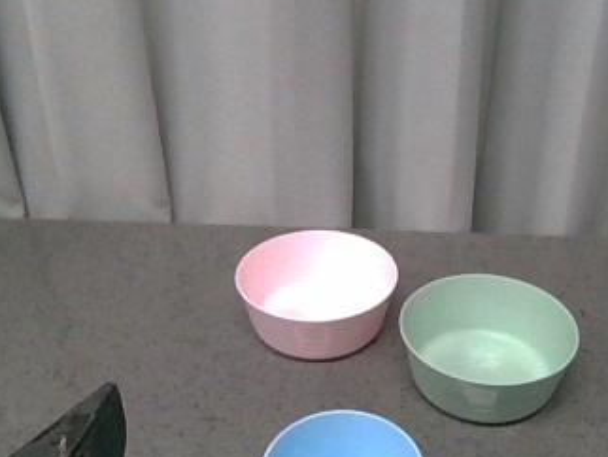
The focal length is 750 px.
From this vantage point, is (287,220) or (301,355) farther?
(287,220)

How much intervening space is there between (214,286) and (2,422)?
0.630ft

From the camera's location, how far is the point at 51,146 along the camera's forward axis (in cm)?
68.5

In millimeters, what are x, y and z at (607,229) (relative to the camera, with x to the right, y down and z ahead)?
(300, 1, 724)

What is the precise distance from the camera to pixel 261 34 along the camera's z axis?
0.622 meters

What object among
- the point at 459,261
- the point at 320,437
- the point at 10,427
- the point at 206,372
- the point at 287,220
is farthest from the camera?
the point at 287,220

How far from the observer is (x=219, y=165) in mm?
700

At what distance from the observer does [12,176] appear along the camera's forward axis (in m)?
0.728

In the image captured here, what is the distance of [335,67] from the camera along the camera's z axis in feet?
2.074

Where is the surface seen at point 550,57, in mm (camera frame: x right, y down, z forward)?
(212, -147, 634)

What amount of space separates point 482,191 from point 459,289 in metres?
0.191

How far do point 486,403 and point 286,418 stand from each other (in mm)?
130

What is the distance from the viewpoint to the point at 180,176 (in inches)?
28.19

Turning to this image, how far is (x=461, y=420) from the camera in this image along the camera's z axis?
483 millimetres

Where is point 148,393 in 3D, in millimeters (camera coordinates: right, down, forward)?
(-105, 112, 518)

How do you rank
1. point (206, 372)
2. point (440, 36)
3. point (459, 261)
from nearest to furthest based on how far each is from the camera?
1. point (206, 372)
2. point (440, 36)
3. point (459, 261)

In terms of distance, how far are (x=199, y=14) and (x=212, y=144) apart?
0.118m

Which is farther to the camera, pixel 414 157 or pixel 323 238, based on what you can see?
pixel 414 157

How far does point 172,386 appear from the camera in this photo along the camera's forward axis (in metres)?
0.523

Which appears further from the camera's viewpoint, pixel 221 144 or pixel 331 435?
pixel 221 144

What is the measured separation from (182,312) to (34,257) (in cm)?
16.5

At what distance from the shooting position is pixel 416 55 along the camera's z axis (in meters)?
0.626

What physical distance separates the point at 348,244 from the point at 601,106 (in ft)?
0.828
